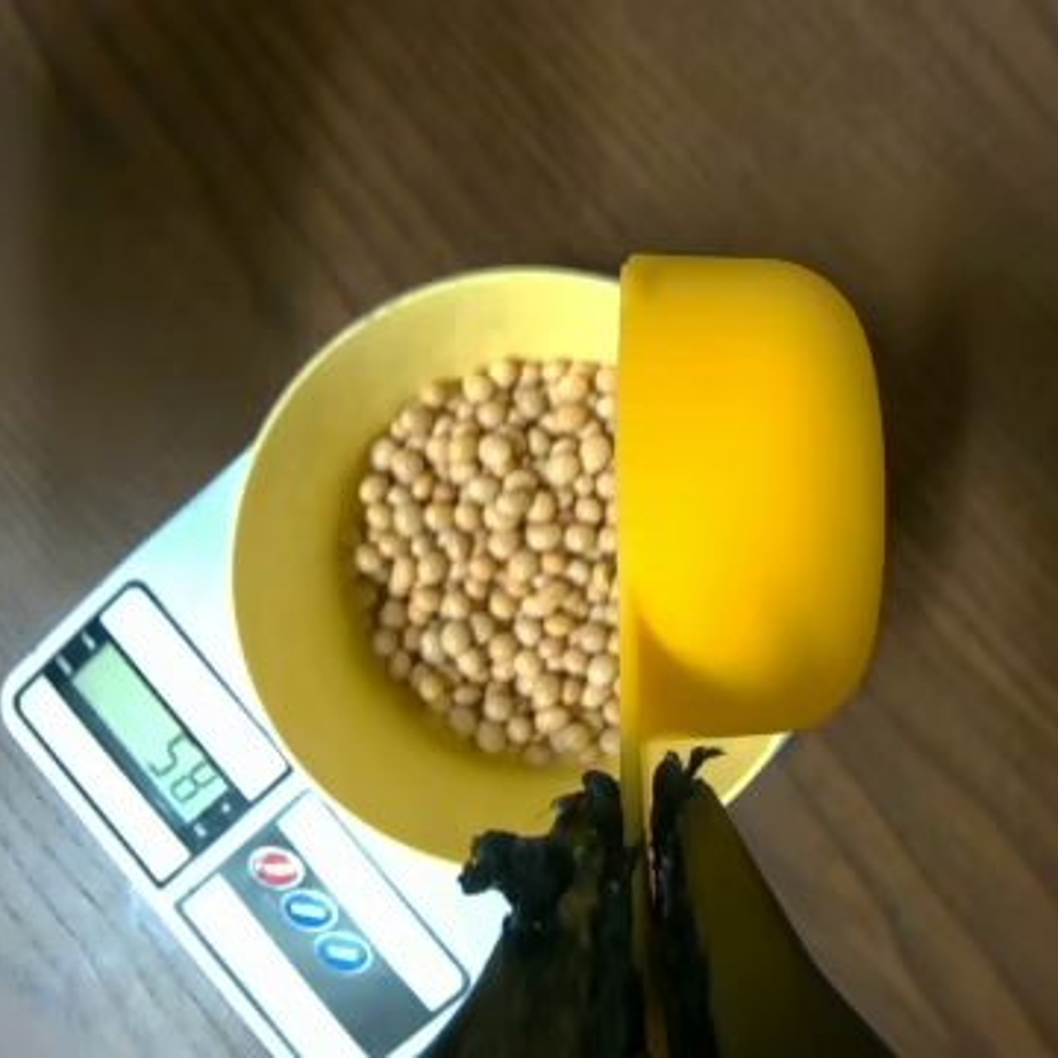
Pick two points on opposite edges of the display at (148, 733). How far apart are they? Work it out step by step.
Real size ≈ 5.2 cm
Endpoints: (88, 658), (207, 807)
Size in pixels = √((207 − 88)² + (807 − 658)²) = 191 px
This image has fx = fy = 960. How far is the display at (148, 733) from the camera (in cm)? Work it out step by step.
Depth = focal length × real size ÷ size in pixels = 960 × 5.2 ÷ 191 = 26.1 cm
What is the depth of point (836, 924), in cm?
26.5
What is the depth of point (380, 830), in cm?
18.9
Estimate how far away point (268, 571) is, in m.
0.198
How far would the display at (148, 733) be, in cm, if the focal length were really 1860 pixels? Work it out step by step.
Depth = focal length × real size ÷ size in pixels = 1860 × 5.2 ÷ 191 = 50.6 cm
